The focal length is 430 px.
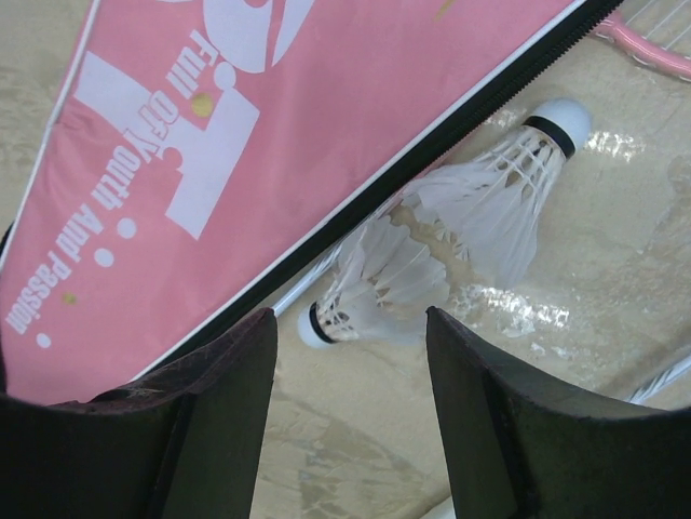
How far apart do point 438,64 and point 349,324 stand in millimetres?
126

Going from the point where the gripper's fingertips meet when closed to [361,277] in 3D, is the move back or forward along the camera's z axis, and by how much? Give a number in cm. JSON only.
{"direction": "forward", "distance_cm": 5.4}

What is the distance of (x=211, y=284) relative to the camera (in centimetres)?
24.2

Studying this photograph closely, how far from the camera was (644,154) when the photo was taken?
194 millimetres

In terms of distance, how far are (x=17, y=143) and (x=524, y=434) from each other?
32.7 centimetres

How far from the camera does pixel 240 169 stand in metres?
0.218

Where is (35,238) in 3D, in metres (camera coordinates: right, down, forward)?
(-0.193, -0.017, 0.254)

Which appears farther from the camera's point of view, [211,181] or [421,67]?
[211,181]

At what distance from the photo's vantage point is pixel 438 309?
138 mm

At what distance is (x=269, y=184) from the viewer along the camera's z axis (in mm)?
216

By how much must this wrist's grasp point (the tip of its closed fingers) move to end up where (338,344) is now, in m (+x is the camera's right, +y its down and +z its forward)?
(-0.008, 0.030, 0.109)

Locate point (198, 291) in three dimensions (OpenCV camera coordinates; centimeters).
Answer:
(-9.0, 1.5, 24.5)

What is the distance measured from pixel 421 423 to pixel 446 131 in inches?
6.82

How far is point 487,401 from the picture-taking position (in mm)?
80

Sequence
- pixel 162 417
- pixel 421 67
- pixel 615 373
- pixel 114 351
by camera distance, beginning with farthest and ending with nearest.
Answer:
pixel 114 351
pixel 615 373
pixel 421 67
pixel 162 417

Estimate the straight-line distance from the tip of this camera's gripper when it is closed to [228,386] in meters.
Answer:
0.064

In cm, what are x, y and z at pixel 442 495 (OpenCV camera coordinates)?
(5.7, 15.0, 27.5)

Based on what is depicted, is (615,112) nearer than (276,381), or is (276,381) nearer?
(615,112)

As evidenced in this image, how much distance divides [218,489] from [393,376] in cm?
18.0

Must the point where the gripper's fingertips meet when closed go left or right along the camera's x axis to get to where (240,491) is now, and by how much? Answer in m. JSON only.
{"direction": "left", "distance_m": 0.026}

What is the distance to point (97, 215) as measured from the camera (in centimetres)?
24.4

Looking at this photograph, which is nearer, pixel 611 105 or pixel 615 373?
pixel 611 105

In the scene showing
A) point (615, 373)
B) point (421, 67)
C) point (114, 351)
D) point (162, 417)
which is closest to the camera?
point (162, 417)

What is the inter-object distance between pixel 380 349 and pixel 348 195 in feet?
0.319

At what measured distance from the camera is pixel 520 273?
17.9cm

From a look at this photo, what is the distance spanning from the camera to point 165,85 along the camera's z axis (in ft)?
0.709

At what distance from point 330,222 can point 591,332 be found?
0.149 metres
